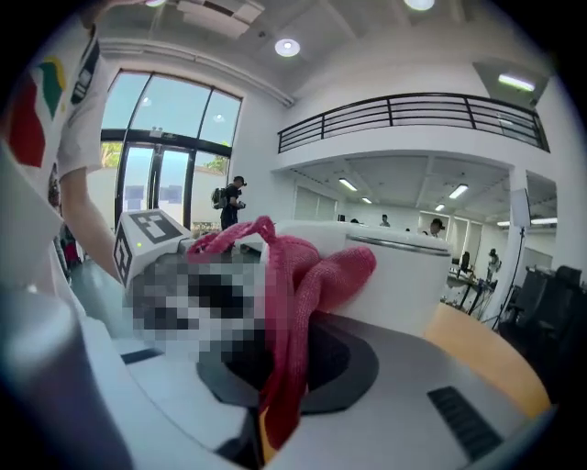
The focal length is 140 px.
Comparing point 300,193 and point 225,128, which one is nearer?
point 225,128

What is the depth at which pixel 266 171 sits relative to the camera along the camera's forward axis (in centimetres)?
383.5

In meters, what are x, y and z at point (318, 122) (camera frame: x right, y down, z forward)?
(0.667, -2.907, 2.729)

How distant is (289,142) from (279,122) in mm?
999

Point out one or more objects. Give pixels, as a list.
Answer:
- balcony railing (412, 110)
- pink cloth (294, 285)

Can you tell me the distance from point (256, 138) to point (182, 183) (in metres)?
2.310

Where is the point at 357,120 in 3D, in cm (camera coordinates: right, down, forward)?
(137.8, -253.4, 218.7)

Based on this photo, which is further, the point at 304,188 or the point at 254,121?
the point at 304,188

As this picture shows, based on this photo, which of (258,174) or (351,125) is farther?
(258,174)

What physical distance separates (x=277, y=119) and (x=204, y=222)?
3843 mm

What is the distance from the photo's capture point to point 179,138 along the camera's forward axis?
2.199 m

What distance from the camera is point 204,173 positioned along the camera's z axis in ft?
9.580

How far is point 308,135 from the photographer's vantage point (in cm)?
306.8

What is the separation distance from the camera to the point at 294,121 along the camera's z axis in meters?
3.339

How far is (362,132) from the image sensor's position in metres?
2.026

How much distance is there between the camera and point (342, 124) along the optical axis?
7.938 ft

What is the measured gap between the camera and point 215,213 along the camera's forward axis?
11.083ft

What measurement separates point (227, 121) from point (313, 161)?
2.575 meters
